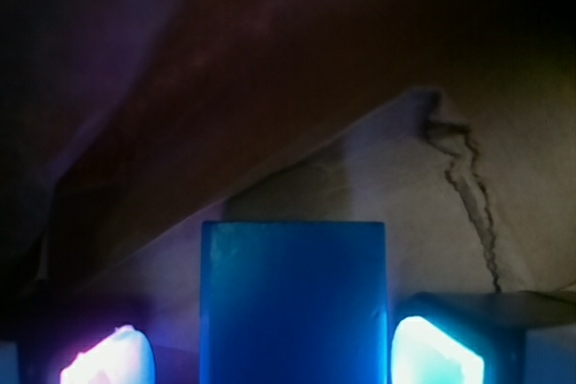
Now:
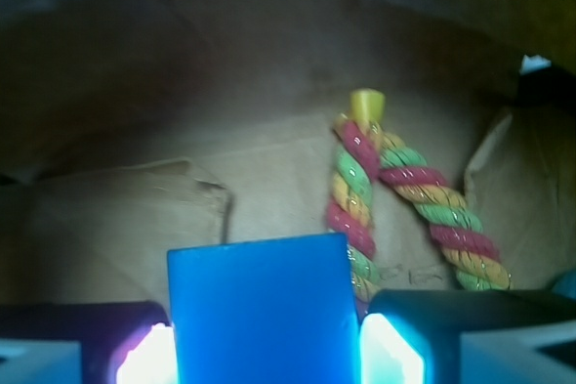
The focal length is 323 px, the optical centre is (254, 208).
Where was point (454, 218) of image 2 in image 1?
out of view
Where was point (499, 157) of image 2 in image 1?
out of view
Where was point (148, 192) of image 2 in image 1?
[301, 167]
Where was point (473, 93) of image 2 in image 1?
out of view
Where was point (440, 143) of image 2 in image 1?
out of view
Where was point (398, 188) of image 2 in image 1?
out of view
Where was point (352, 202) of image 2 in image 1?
out of view
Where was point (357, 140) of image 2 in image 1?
out of view
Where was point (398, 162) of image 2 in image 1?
out of view
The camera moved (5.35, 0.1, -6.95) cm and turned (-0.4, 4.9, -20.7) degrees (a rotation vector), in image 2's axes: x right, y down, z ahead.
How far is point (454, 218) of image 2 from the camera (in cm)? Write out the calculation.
Same point in image 1: out of view, so can't triangulate
Estimated depth: about 12.1 cm
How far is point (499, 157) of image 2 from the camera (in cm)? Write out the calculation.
Same point in image 1: out of view, so can't triangulate
Estimated depth: about 13.8 cm
